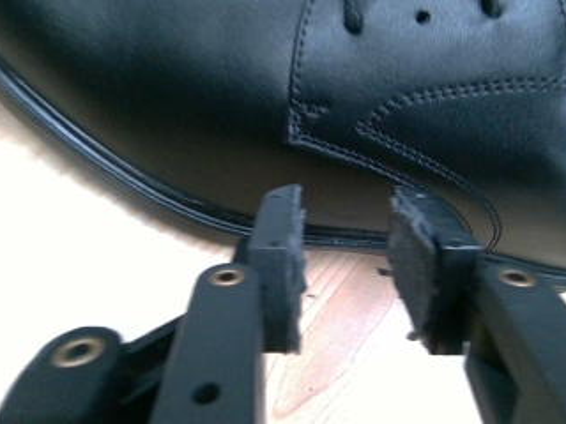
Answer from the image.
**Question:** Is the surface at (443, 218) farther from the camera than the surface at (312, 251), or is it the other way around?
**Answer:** the surface at (312, 251)

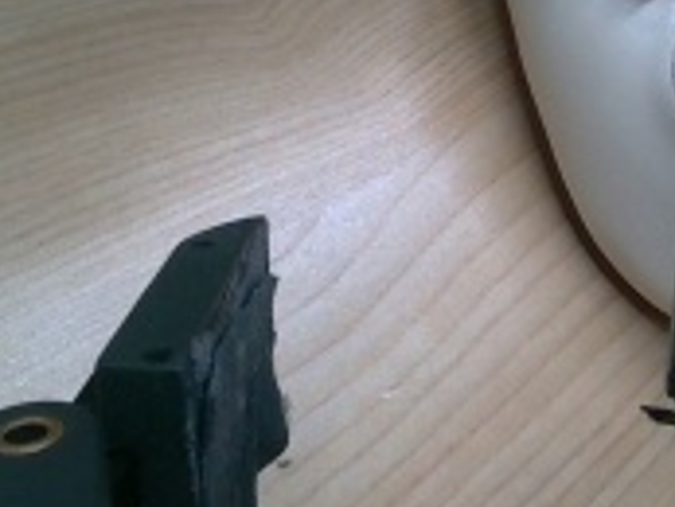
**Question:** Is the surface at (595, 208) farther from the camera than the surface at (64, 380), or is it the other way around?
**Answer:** the surface at (595, 208)

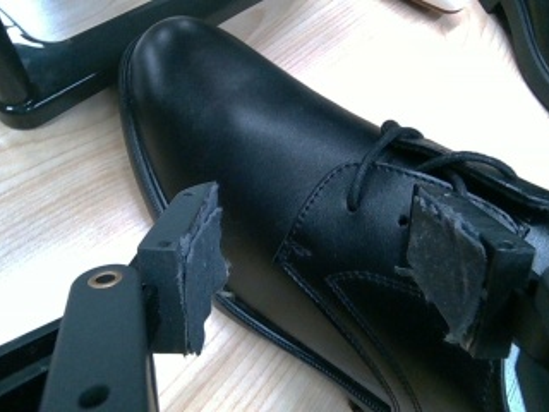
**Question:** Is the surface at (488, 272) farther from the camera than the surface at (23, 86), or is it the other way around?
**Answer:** the surface at (23, 86)

